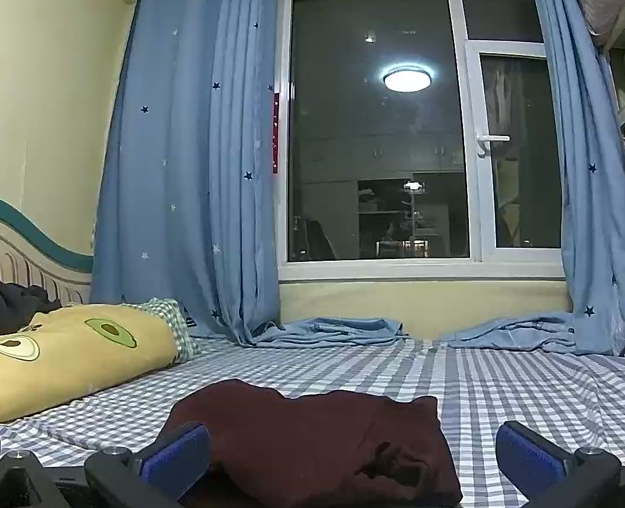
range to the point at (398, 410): 0.50 m
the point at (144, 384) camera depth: 0.95 m
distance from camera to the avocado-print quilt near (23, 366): 0.69 m
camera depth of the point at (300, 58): 1.97 m
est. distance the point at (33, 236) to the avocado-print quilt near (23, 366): 1.10 m
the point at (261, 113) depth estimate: 1.71 m
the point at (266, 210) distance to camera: 1.69 m
